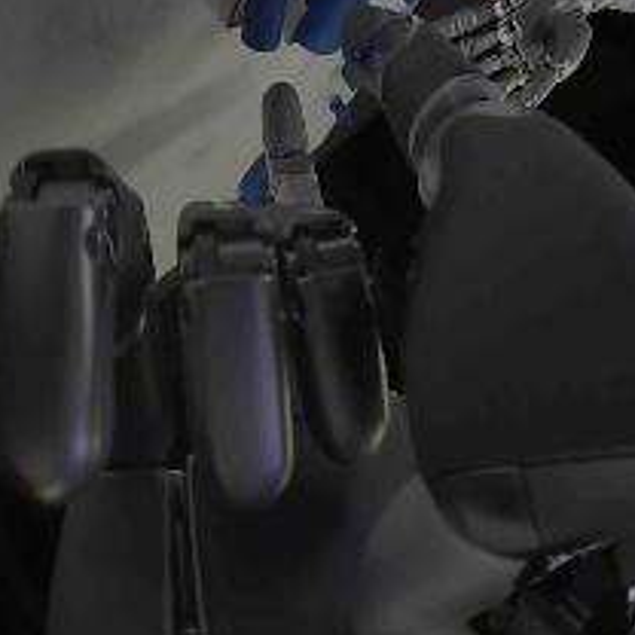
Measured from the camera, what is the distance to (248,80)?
19.8 cm

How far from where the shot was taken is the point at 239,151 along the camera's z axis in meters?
0.269

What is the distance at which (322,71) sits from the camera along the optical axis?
27.6cm

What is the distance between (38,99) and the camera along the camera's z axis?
0.098 meters

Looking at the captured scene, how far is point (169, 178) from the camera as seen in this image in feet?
0.635

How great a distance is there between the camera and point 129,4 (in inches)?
3.84

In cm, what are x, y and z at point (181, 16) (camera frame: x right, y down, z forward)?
(-4.9, -7.6, 11.9)

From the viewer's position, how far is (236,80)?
18.7cm

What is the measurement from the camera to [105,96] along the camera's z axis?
0.121 m

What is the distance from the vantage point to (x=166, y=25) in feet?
0.385

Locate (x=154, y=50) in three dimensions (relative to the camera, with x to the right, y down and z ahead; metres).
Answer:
(-0.059, -0.068, 0.123)

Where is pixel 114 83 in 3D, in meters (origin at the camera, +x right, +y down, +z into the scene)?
(-0.070, -0.057, 0.121)
